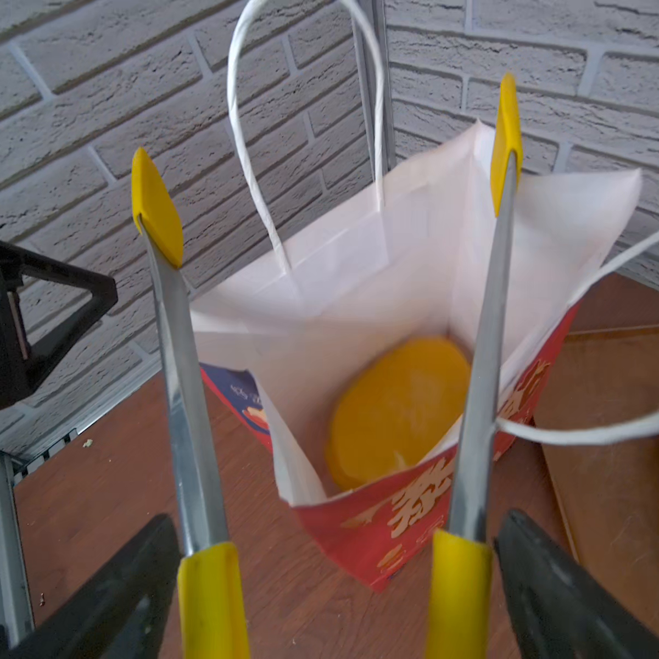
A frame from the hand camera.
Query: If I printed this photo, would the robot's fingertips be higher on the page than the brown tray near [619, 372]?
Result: No.
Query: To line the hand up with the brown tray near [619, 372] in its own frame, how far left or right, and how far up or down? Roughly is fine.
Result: It's 0.29 meters right and 0.13 meters down.
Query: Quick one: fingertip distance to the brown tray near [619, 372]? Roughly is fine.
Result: Estimated at 0.41 meters.
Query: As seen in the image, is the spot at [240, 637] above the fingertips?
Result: No.
